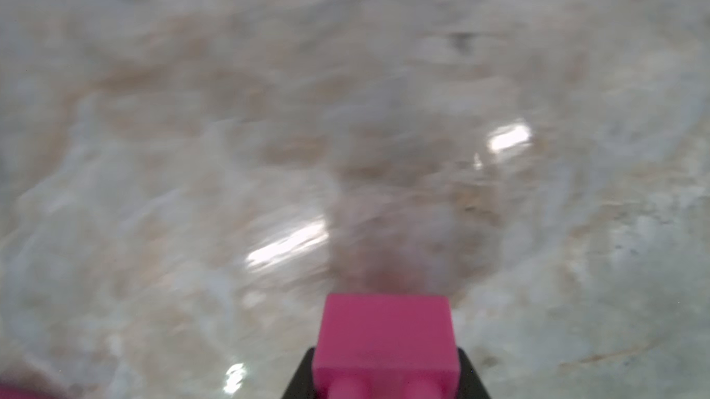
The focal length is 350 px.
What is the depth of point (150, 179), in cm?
9.2
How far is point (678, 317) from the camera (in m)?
0.11
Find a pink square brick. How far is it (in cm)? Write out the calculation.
Pixel: (386, 367)
Edge pixels: (314, 380), (457, 382)
Size in the image = √((457 - 314)² + (382 - 380)²) = 143 px
True size ≈ 3.1 cm
Distance from the camera = focal length · true size / size in the image = 350 · 3.1 / 143 = 7.6 cm
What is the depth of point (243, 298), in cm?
10.9
